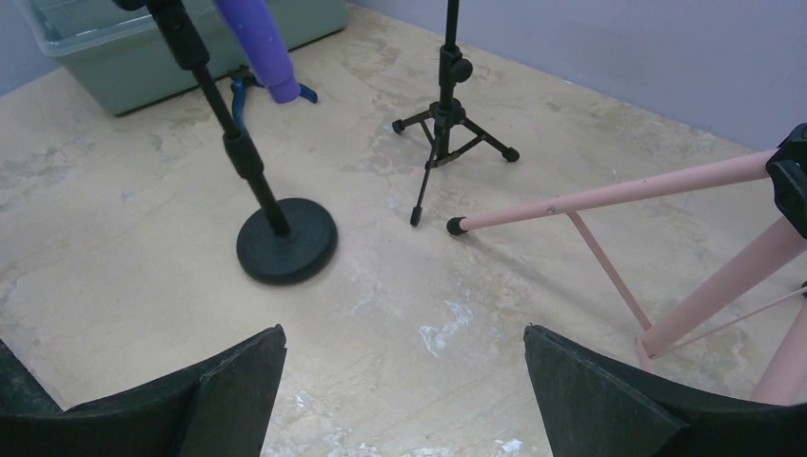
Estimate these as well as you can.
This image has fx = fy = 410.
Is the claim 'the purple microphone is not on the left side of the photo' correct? no
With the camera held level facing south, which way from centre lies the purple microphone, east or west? east
